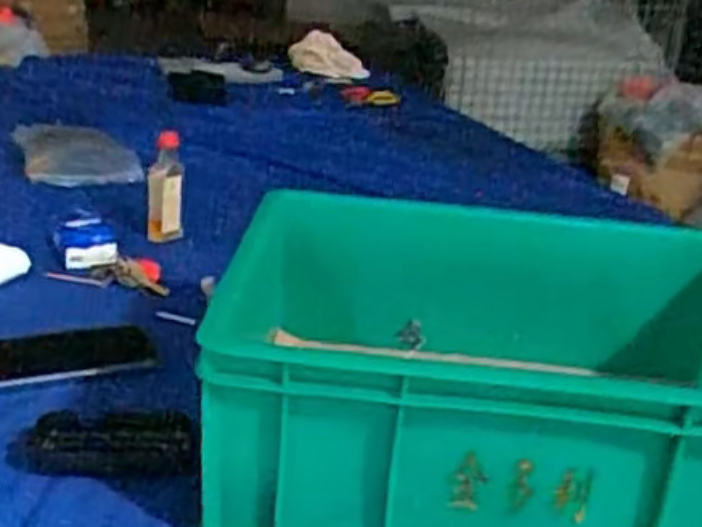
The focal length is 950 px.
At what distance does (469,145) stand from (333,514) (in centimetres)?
130.7

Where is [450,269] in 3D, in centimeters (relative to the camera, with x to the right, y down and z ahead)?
(8.8, 0.5, 83.7)

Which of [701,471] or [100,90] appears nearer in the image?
[701,471]

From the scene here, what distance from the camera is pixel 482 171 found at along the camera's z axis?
1875mm

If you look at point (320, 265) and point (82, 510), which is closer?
point (82, 510)

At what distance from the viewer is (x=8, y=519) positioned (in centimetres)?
60.1

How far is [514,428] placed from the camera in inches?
21.46

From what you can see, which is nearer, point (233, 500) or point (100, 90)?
point (233, 500)

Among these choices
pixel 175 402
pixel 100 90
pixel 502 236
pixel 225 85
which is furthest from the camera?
pixel 225 85

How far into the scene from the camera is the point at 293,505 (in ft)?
1.893

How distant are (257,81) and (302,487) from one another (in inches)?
51.32

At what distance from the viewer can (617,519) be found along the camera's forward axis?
575mm

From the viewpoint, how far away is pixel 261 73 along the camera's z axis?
176.7cm

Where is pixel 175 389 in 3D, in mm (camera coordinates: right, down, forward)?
(-131, 95, 711)

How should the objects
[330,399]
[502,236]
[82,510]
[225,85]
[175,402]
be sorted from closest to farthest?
[330,399] → [82,510] → [175,402] → [502,236] → [225,85]

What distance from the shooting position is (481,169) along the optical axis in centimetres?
187.2

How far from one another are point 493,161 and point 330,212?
44.06 inches

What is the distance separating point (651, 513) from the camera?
573 millimetres

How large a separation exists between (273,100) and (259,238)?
103.3cm

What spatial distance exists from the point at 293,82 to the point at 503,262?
1.076 metres

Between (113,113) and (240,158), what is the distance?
0.313m

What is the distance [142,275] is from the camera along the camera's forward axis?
921mm

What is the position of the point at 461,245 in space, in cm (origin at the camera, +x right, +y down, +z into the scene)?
(9.5, -1.6, 81.3)
